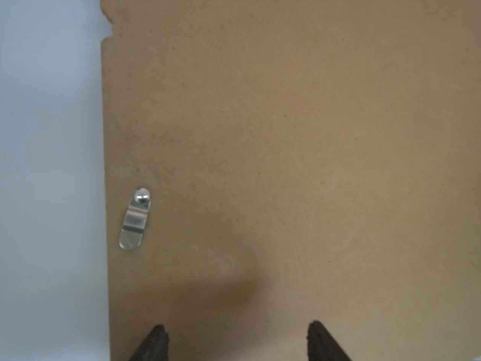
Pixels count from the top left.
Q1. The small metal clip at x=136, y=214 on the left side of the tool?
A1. Yes

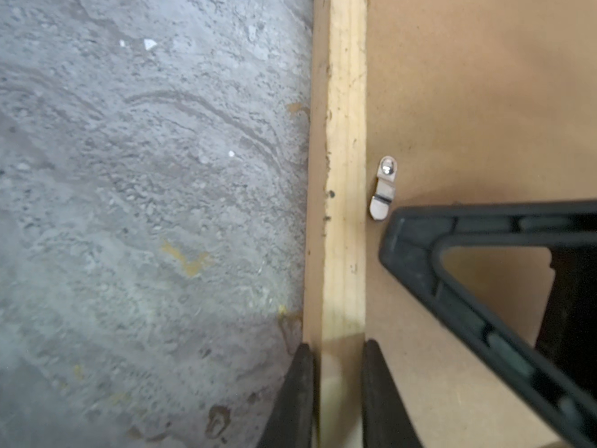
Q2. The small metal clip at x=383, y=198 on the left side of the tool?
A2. No

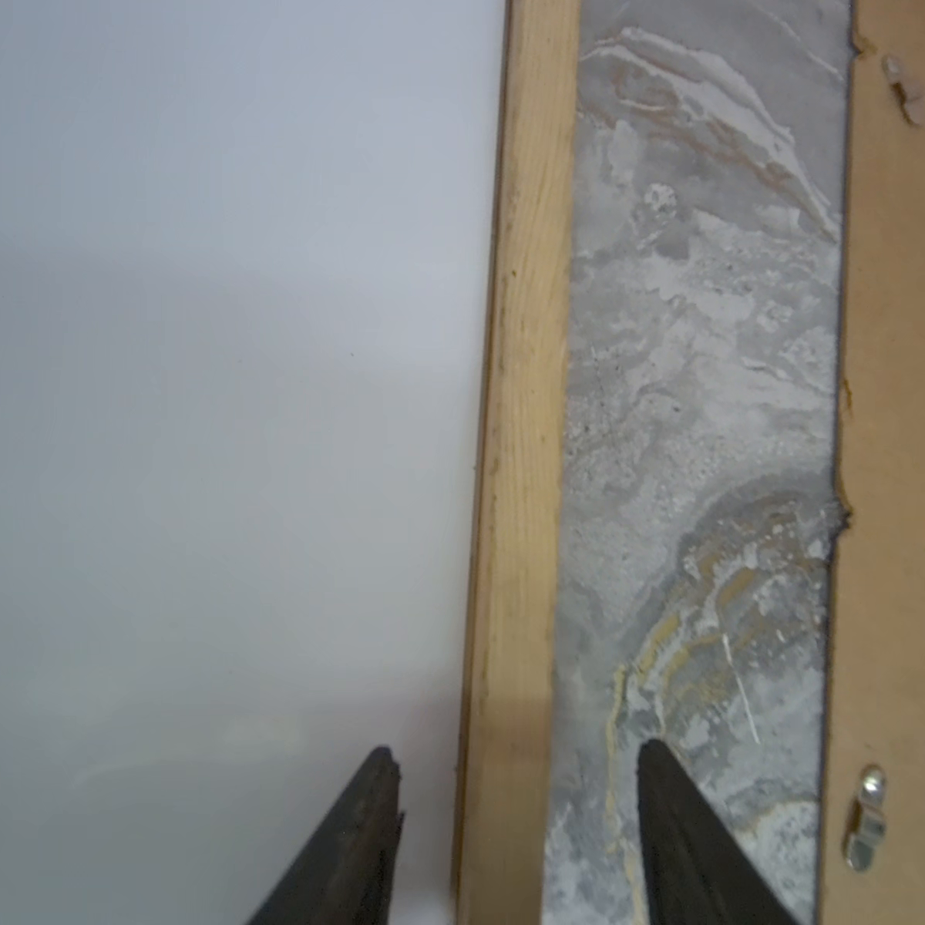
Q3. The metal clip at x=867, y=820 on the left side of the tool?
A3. No

